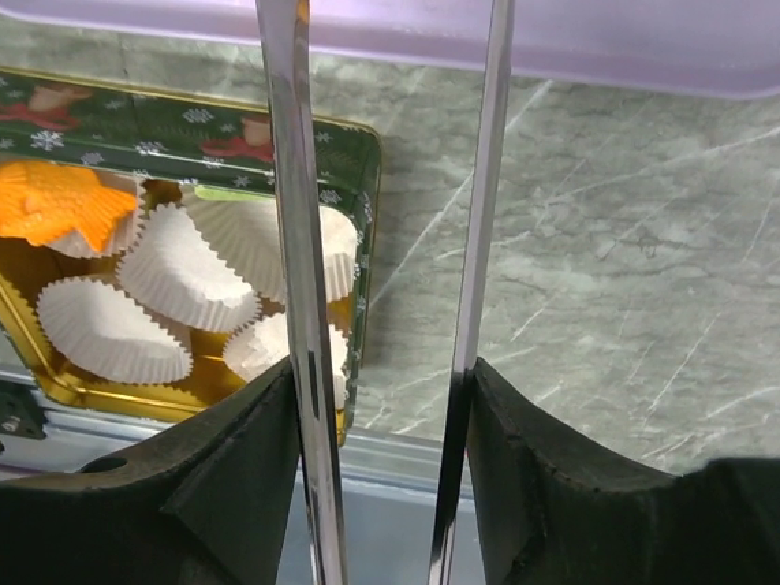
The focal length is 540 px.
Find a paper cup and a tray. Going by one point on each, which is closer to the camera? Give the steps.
Paper cup: at (99, 327), depth ≈ 30.2 cm
Tray: at (706, 36), depth ≈ 17.4 cm
Depths: 17.4 < 30.2
Closer to the camera: tray
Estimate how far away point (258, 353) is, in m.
0.31
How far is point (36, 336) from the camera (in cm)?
27.9
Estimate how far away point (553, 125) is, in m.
0.21
